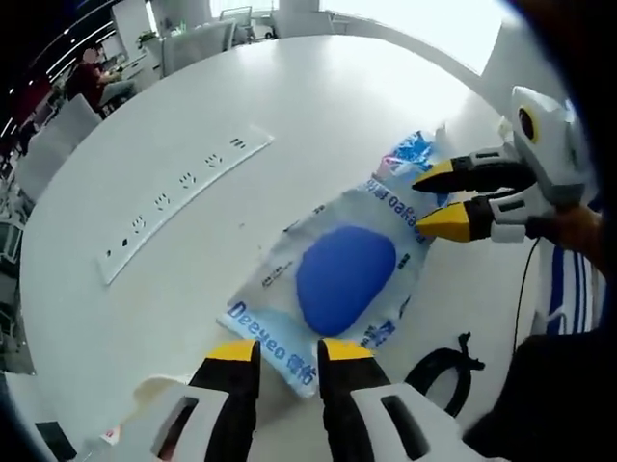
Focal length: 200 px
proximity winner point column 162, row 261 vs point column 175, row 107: Point column 162, row 261
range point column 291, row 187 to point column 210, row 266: 0.123 m
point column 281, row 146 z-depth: 0.248 m
